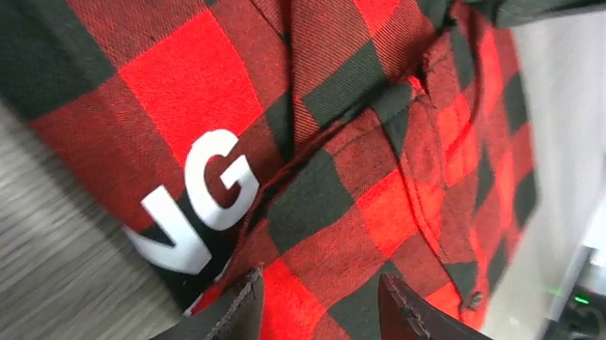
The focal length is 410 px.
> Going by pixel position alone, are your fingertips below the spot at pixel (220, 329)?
no
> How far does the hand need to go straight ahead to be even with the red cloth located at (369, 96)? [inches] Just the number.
2.6
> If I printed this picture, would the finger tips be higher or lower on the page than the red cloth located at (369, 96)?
lower
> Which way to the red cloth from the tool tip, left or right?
right
